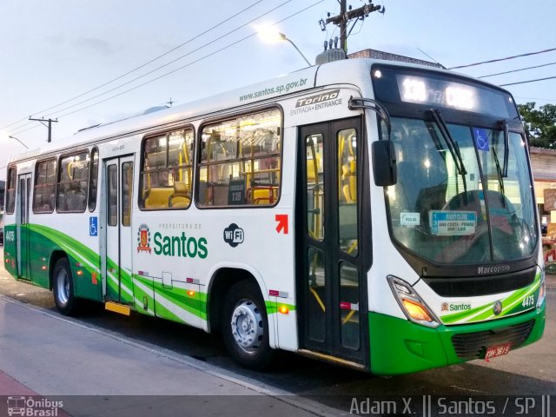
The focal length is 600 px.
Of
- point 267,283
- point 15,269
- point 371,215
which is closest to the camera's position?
point 371,215

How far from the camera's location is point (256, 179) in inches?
263

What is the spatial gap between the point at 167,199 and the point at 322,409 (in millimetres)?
3837

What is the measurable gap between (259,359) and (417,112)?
3.19 metres

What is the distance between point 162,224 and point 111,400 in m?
3.01

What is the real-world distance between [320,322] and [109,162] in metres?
5.13

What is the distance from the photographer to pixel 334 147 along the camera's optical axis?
19.0 feet

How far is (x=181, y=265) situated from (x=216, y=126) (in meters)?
1.88

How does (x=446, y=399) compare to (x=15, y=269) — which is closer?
(x=446, y=399)

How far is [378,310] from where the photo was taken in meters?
5.20

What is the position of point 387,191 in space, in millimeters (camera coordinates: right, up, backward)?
(964, 150, -5293)

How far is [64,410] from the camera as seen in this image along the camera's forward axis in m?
5.34

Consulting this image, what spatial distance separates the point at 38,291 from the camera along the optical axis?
14781 millimetres

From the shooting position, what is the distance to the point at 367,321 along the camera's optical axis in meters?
5.30

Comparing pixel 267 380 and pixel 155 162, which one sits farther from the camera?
pixel 155 162

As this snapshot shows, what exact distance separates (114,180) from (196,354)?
3160mm

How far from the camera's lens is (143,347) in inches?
300

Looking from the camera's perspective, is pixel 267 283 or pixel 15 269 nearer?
pixel 267 283

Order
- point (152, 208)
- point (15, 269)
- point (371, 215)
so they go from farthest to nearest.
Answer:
point (15, 269) > point (152, 208) > point (371, 215)

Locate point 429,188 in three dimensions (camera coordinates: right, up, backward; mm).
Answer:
(1380, 186, -5449)

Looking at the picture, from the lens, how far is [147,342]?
865 centimetres

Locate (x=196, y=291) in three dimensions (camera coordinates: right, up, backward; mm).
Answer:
(-1013, -1034, -7461)

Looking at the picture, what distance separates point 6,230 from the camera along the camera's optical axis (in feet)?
43.4
